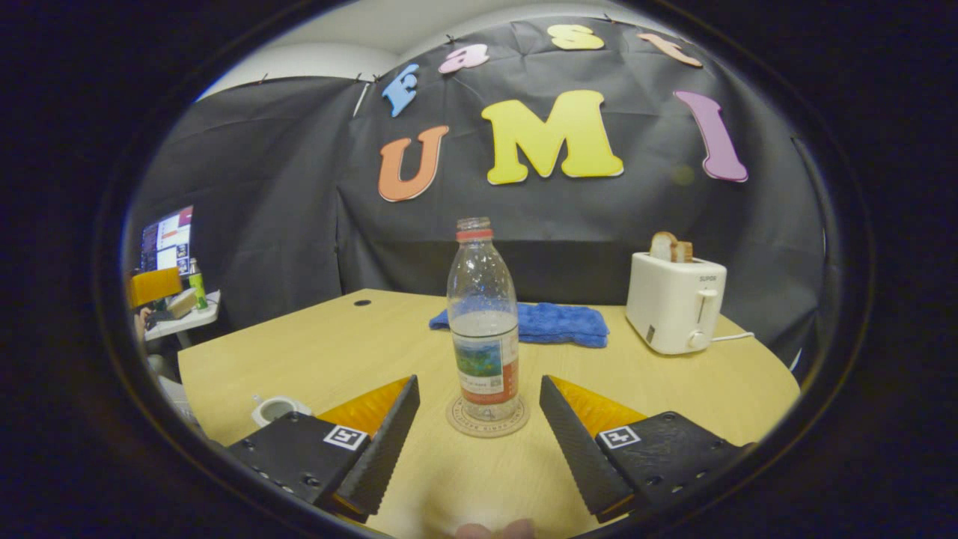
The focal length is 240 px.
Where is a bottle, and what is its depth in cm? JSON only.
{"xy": [480, 290], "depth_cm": 20.5}
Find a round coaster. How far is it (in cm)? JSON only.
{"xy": [483, 429], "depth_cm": 21.3}
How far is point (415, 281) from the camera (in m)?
0.851
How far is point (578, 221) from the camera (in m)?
0.545
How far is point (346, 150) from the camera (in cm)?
105.5
